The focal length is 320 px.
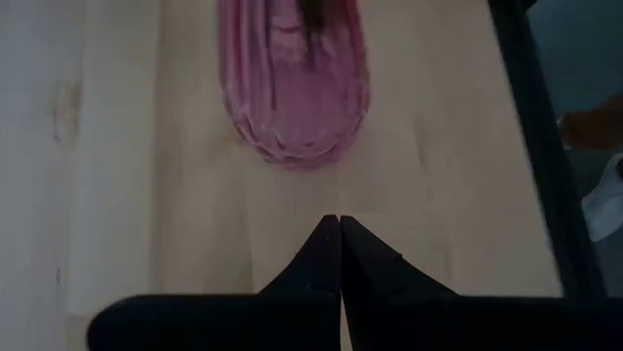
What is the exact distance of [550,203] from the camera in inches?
6.10

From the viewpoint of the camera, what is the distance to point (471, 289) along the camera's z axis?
148 mm

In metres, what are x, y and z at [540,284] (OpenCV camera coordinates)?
(0.108, 0.050, 0.148)

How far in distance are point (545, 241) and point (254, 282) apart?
0.469 ft

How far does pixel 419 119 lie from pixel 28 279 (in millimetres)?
216

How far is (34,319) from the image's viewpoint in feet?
0.50

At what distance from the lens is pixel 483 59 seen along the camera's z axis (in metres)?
0.17

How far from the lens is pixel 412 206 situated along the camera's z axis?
0.519 feet

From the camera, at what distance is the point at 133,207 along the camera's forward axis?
0.16m

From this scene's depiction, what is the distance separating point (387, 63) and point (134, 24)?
15.2cm

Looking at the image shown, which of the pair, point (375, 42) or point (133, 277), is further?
point (375, 42)

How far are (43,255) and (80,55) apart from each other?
115 millimetres

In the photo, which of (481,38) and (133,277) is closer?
(133,277)

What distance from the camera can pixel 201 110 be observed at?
6.84 inches

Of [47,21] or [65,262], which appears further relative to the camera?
[47,21]

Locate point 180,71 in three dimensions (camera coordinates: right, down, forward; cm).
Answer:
(-7.6, -6.1, 18.0)

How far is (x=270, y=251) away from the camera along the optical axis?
155 mm
